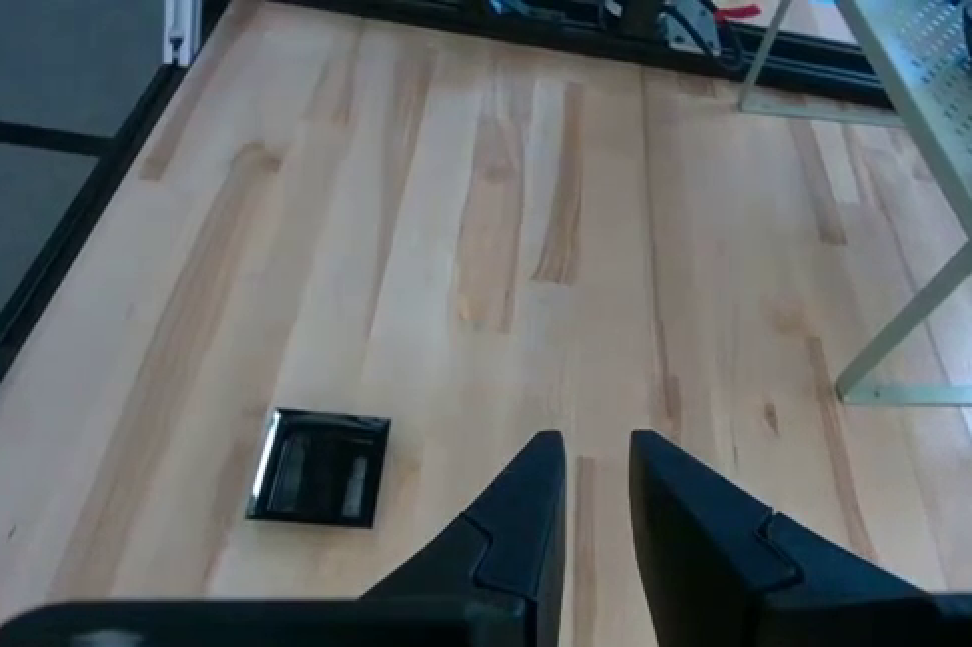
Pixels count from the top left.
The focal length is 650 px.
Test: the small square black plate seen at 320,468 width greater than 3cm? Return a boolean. true
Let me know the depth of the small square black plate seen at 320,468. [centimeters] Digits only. 34.2
